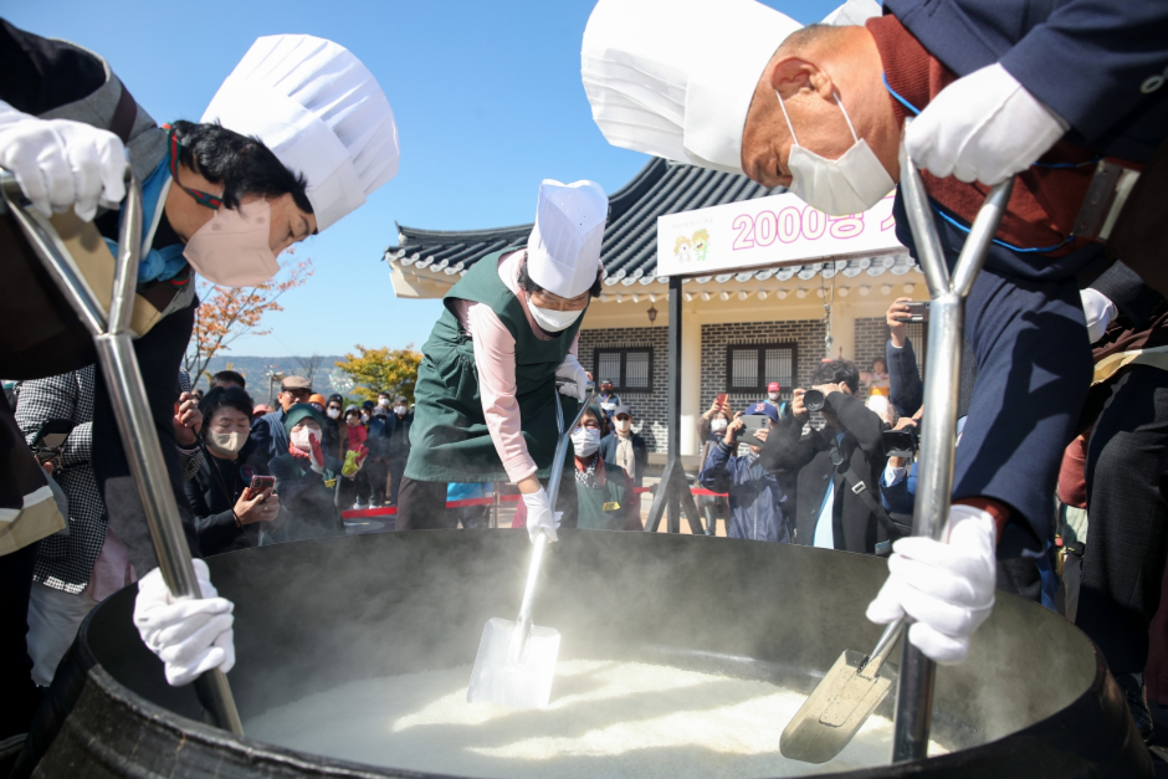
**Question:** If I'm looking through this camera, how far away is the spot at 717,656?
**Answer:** About 7.8 feet

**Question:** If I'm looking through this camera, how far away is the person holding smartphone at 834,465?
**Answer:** About 11.5 feet

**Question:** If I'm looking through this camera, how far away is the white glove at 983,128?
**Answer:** About 3.8 feet

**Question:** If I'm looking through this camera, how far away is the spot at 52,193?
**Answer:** About 3.8 feet

